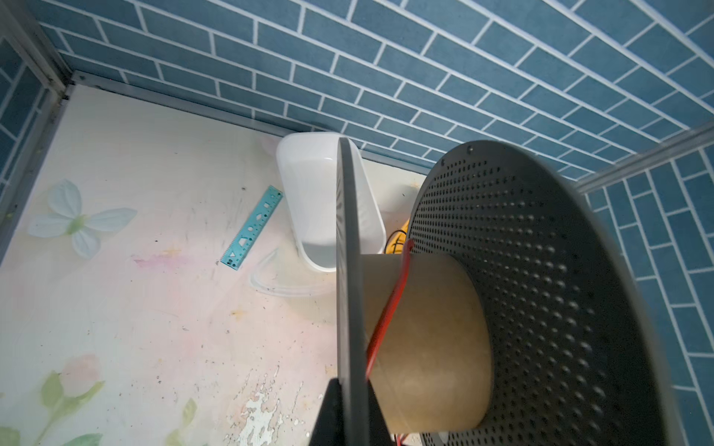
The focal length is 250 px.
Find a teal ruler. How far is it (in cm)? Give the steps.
Pixel: (254, 228)
Opposite edges: (228, 266), (276, 188)
Span in the image = √((276 - 228)² + (266 - 188)²) = 92 px
Actual span ≈ 15.8 cm
Distance = focal length × actual span / span in the image = 250 × 15.8 / 92 = 42.9 cm
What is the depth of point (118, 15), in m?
0.36
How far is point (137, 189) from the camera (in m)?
0.40
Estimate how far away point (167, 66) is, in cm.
42.8
